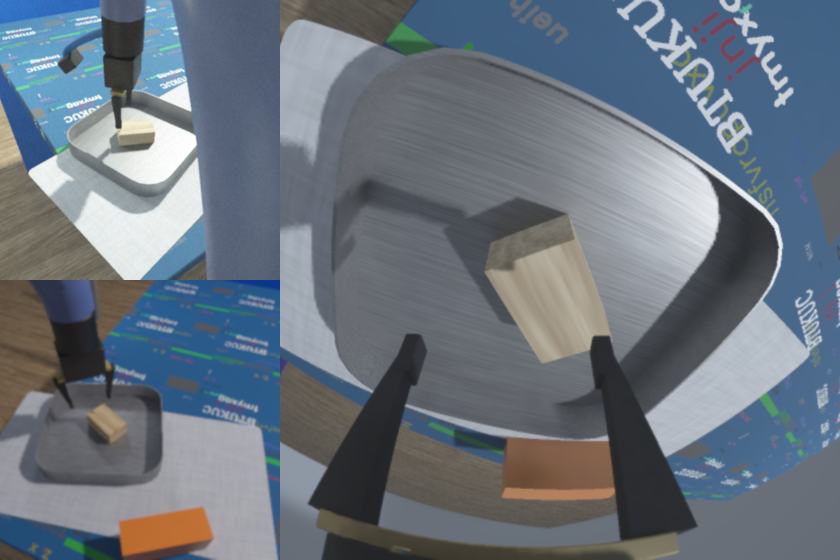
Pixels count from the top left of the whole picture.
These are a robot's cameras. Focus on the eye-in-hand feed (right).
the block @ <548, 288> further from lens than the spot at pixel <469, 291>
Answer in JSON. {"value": false}
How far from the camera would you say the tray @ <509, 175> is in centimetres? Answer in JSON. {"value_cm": 14.7}
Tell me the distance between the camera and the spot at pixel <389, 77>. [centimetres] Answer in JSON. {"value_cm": 9.0}
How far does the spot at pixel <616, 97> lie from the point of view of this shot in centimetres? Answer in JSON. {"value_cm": 13.1}
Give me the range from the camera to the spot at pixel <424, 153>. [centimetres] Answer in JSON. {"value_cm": 13.5}
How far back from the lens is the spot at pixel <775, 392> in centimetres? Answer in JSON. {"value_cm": 32.1}
